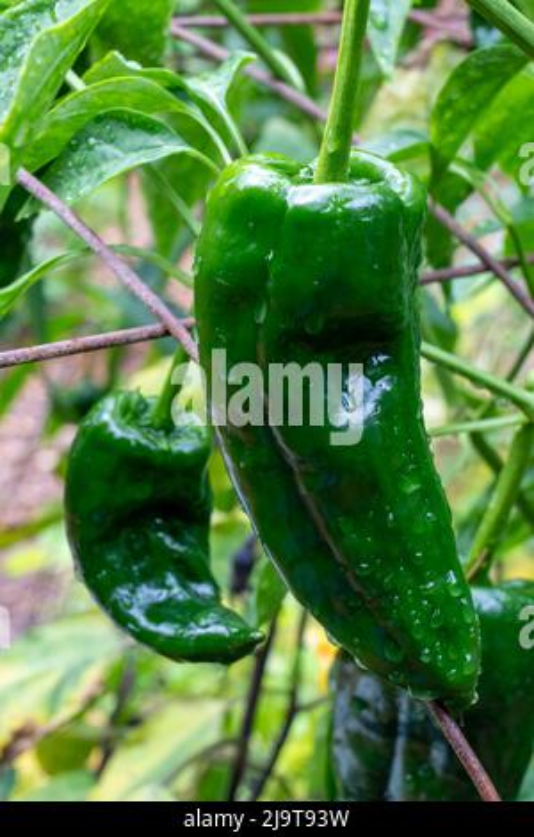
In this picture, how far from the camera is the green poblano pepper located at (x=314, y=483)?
About 40.0 cm from the camera.
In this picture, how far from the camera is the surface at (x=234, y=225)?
About 39.2 cm from the camera.
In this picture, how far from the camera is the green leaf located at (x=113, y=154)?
About 44.4 cm from the camera.
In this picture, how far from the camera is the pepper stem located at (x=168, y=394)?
About 49.8 cm from the camera.
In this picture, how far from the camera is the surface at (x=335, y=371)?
About 39.3 cm from the camera.
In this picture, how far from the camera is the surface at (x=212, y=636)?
About 45.6 cm from the camera.
